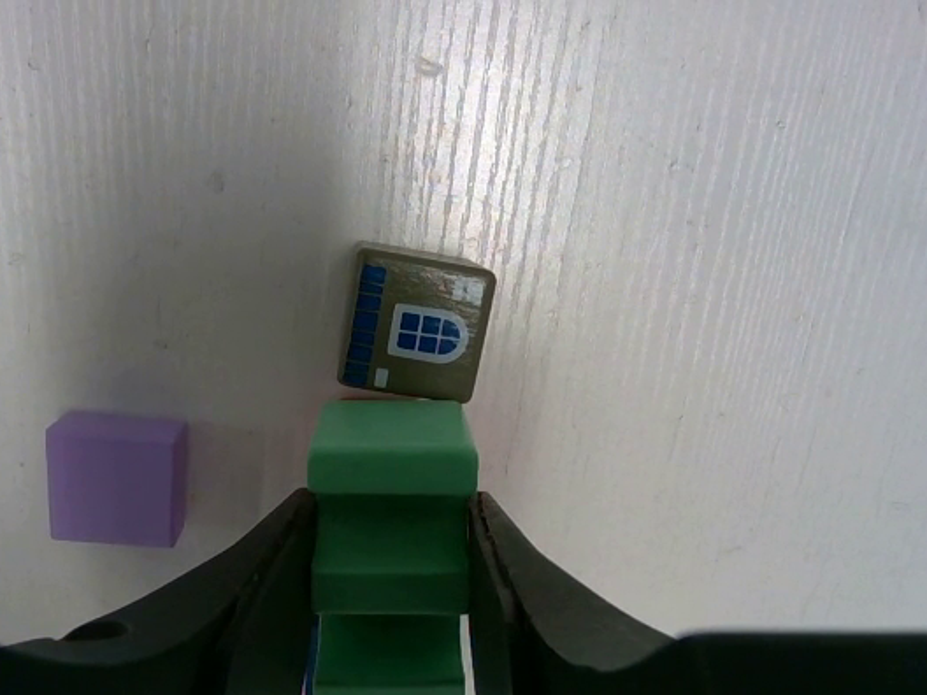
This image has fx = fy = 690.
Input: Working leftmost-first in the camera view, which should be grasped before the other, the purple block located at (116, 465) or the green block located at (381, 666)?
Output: the purple block
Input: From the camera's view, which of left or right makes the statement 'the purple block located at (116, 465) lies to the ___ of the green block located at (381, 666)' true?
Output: left
